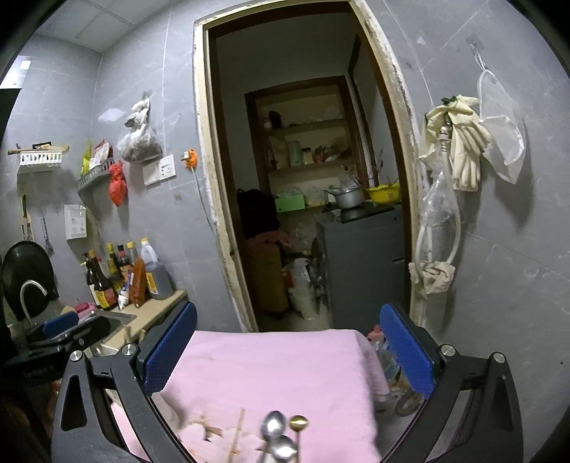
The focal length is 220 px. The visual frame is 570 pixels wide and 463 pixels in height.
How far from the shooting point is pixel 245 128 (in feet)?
6.006

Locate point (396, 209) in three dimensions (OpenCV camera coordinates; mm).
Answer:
(571, -156, 1028)

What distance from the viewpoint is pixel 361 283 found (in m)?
1.106

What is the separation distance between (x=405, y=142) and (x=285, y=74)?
1.653 meters

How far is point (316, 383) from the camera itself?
321 mm

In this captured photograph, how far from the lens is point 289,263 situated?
1.799m

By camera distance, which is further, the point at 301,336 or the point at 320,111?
the point at 320,111

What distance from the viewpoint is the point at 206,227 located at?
0.762 metres

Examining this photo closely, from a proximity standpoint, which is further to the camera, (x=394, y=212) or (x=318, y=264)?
(x=318, y=264)

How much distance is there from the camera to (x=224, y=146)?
31.32 inches

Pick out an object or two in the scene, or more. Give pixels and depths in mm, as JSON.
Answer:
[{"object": "steel spoons", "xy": [274, 426], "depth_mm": 236}]

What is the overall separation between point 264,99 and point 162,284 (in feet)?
6.116

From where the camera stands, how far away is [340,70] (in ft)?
5.089

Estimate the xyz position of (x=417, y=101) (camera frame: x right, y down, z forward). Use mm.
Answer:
(454, -481, 544)

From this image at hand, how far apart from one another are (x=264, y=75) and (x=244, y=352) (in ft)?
7.277

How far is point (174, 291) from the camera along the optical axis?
0.827 m

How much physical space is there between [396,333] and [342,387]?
300 mm

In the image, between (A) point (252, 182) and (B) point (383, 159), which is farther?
(A) point (252, 182)
